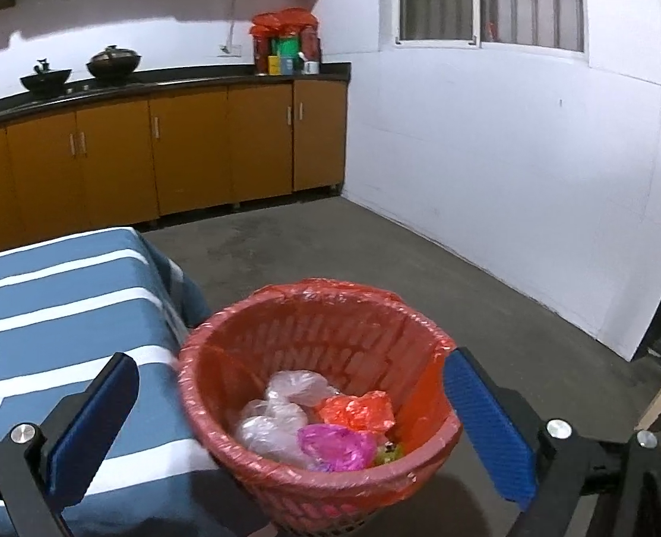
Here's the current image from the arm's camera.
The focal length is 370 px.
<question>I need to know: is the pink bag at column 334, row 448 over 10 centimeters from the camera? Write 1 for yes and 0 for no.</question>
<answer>1</answer>
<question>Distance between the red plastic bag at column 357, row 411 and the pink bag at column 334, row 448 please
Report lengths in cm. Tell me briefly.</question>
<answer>The distance is about 8.8 centimeters.</answer>
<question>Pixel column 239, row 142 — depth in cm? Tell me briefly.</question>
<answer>About 184.3 centimeters.</answer>
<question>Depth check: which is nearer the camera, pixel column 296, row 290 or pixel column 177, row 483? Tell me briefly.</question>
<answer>Pixel column 177, row 483 is closest.</answer>
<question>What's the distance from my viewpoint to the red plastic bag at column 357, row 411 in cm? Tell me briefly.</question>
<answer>Maybe 43.3 centimeters.</answer>
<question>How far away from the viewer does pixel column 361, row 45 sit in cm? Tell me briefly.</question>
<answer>The camera is 184.1 centimeters from pixel column 361, row 45.</answer>
